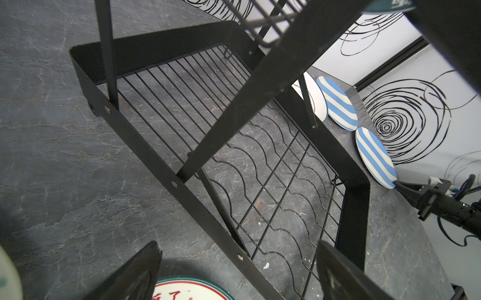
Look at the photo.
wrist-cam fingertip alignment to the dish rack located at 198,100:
71 mm to the left / 31 mm up
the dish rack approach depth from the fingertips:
235 mm
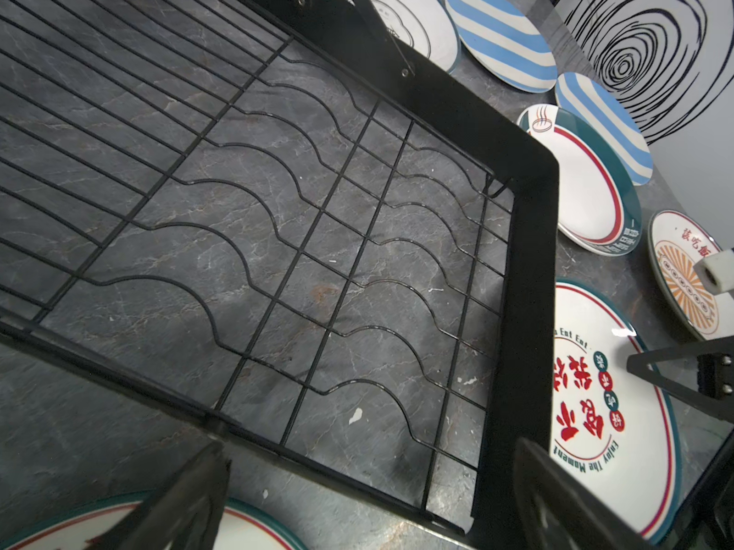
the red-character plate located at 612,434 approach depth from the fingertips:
127 mm
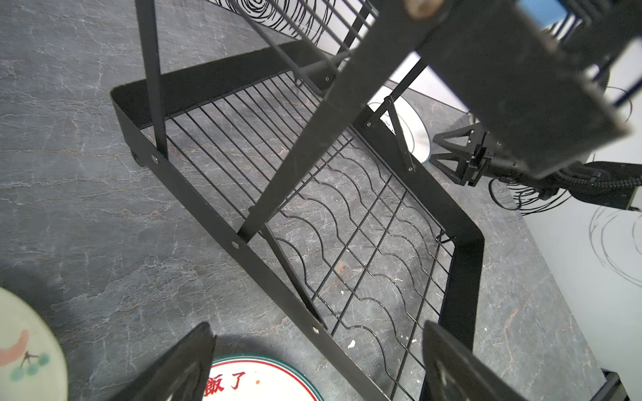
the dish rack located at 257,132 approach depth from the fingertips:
256 mm
